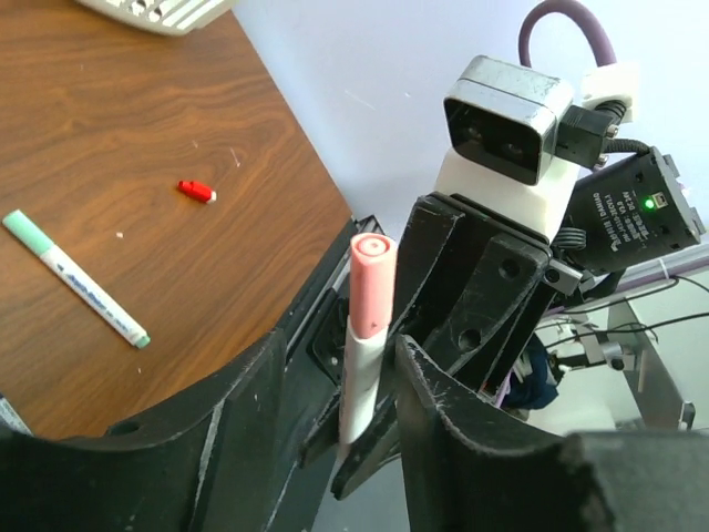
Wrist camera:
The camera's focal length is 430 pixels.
sideways offset the white pen at column 18, row 224 vs gripper
(Unit: cm) 21.4 cm left
Would the gripper still be short of the white pen at column 18, row 224 after advancing 8 cm in the direction it points? yep
How much lateral travel brings the tool tip in line with the pink pen cap, in cm? 1.1 cm right
